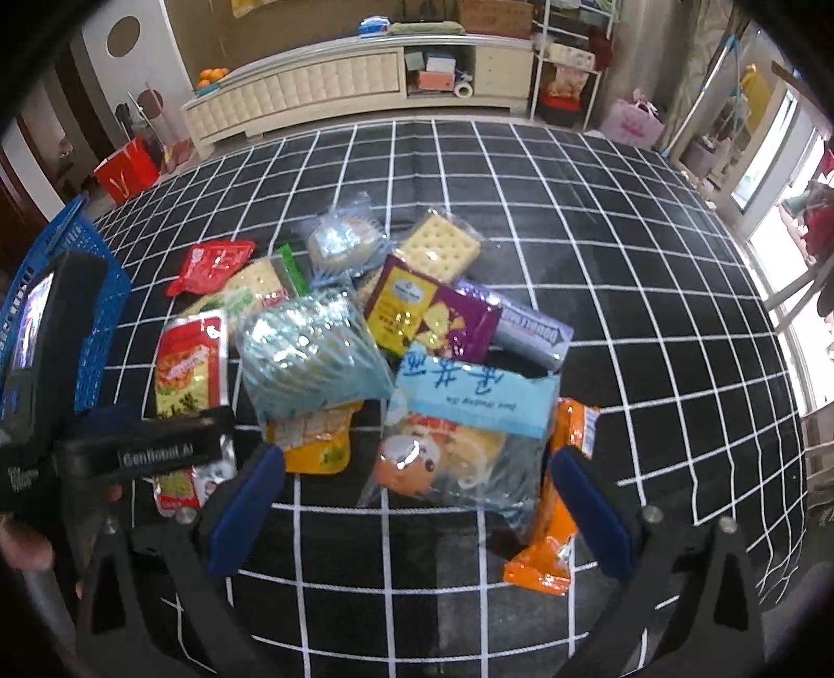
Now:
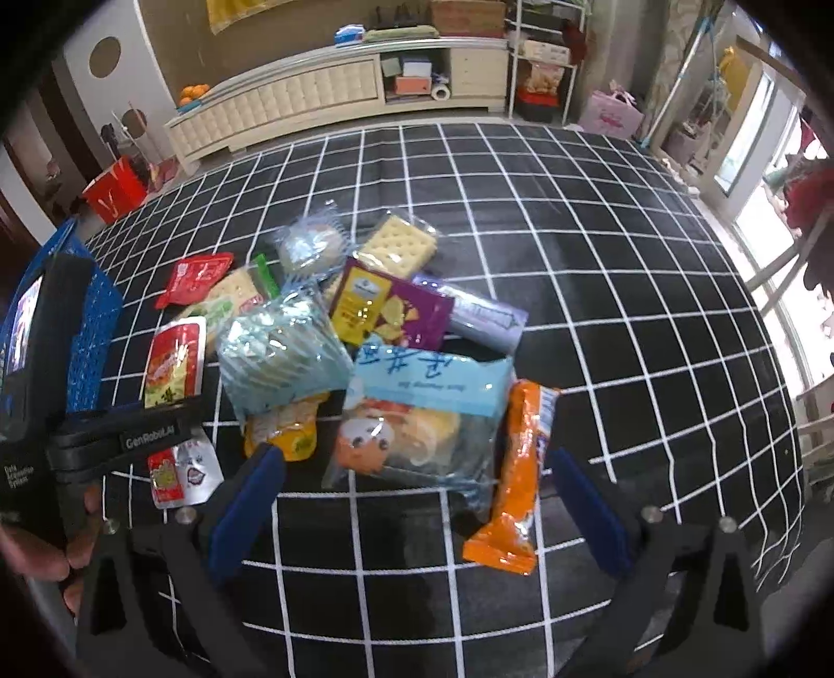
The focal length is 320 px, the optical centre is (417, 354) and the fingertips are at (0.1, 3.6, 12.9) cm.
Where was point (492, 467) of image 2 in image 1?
[538, 489]
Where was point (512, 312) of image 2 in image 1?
[558, 326]
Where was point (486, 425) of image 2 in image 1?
[533, 446]
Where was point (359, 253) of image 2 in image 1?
[398, 252]
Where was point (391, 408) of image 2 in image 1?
[438, 425]
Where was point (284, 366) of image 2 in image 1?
[316, 371]
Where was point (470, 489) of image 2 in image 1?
[511, 510]
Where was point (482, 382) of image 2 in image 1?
[531, 400]
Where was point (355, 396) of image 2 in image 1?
[399, 410]
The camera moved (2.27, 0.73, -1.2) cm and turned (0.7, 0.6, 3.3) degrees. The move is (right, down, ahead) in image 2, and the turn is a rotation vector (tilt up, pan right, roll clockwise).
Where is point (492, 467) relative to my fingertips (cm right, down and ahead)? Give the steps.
Same point in image 1: (538, 489)
Lens distortion: too large to triangulate
Depth ≈ 14.6 cm
Right of the camera ≈ 3.6 cm
Down from the camera ≈ 5.5 cm
Offset = (right, down, depth) − fingertips = (3.6, 5.5, 14.6) − (0.1, 3.6, 12.9) = (3.5, 1.9, 1.7) cm
Would closing now pinch that exact spot? no
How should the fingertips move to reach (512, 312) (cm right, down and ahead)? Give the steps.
Same point in image 1: (558, 326)
Lens distortion: too large to triangulate
Depth ≈ 19.0 cm
Right of the camera ≈ 5.8 cm
Down from the camera ≈ -2.6 cm
Offset = (right, down, depth) − fingertips = (5.8, -2.6, 19.0) − (0.1, 3.6, 12.9) = (5.7, -6.2, 6.1) cm
Would closing now pinch that exact spot? no
